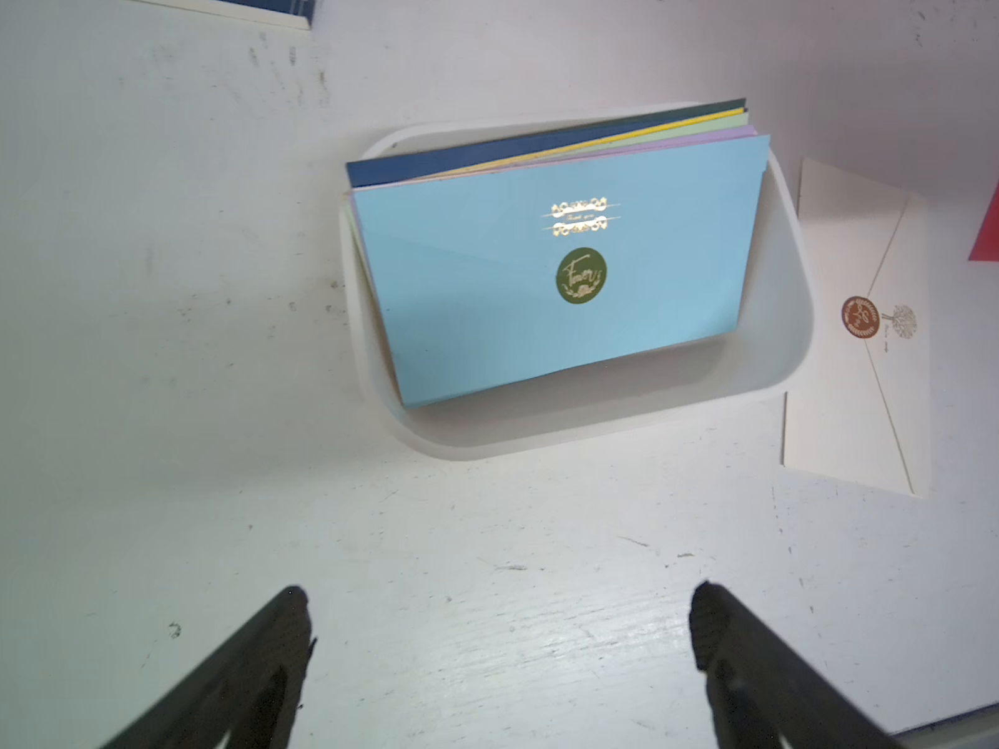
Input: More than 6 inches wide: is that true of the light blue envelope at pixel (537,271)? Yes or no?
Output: No.
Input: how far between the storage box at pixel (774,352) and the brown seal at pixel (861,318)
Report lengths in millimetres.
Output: 121 millimetres.
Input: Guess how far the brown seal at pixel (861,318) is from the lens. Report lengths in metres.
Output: 0.303 metres.
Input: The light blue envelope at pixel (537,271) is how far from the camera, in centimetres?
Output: 22.1 centimetres.
